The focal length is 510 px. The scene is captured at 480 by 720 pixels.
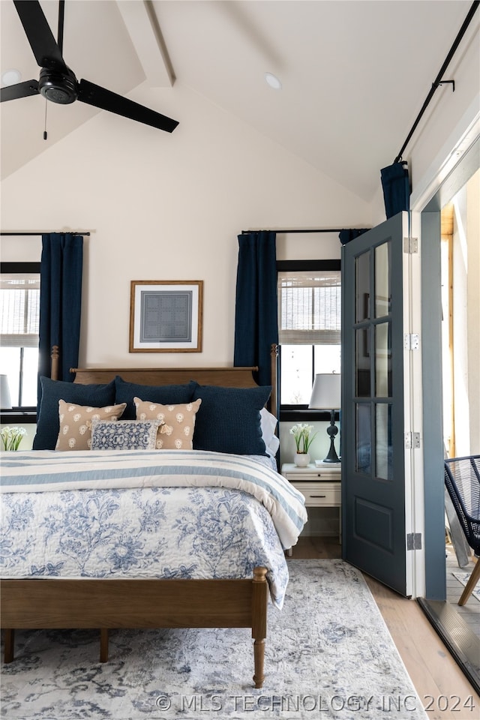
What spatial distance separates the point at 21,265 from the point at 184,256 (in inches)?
55.3

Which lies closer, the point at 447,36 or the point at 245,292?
the point at 447,36

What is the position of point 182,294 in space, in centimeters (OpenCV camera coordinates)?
(-48, -55, 429)

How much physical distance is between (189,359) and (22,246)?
5.76 ft

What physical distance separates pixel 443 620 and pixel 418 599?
0.27m

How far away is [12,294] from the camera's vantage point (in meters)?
4.37

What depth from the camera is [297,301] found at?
14.0ft

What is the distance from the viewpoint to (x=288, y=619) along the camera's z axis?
2562 mm

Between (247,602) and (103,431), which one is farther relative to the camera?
(103,431)

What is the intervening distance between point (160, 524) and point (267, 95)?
309cm

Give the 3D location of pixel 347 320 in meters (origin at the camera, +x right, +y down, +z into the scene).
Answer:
(0.77, -0.28, 3.64)

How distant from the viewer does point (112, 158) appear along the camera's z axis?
440 cm

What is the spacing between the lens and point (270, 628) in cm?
247

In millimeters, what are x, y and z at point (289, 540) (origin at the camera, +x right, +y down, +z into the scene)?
(221, 799, 2266)

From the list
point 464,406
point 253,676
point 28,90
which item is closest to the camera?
point 253,676

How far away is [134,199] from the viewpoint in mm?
4379

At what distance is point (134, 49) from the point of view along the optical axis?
3.84 m

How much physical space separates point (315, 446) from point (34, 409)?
2.38 meters

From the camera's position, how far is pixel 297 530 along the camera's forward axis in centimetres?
231

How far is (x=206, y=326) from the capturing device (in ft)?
14.0

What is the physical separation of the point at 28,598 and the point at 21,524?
0.92 feet

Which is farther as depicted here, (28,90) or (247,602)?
(28,90)

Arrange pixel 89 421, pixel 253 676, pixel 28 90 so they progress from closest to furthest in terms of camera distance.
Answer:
pixel 253 676 → pixel 28 90 → pixel 89 421
